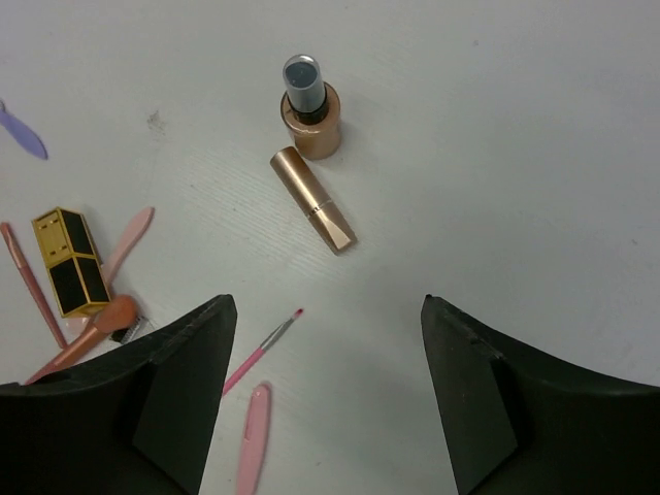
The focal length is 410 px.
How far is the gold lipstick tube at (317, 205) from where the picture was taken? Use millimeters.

275 mm

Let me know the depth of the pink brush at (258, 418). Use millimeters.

282 mm

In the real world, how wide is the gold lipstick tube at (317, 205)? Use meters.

0.020 m

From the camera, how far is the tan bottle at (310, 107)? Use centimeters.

22.1 cm

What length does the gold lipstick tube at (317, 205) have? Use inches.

3.1 in

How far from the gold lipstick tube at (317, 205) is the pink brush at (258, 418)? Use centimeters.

15.3 cm

